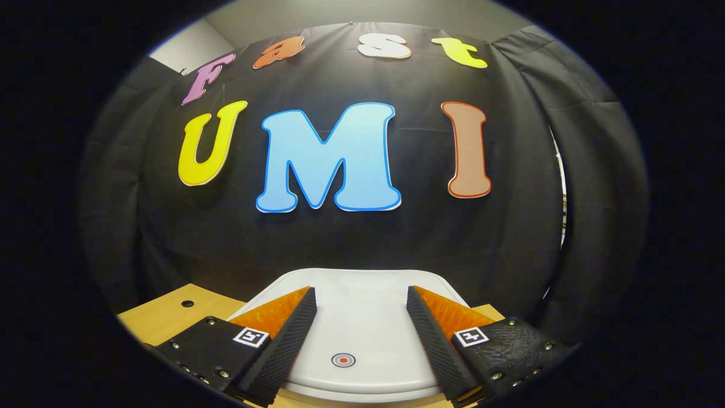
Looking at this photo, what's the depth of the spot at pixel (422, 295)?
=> Roughly 12.5 centimeters from the viewpoint.
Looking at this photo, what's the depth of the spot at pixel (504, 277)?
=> Roughly 45.4 centimeters from the viewpoint.
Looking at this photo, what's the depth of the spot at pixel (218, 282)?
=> Roughly 46.0 centimeters from the viewpoint.
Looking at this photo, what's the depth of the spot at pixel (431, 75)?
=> Roughly 42.2 centimeters from the viewpoint.
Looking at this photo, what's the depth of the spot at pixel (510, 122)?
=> Roughly 42.0 centimeters from the viewpoint.
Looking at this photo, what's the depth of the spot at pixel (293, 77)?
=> Roughly 42.9 centimeters from the viewpoint.
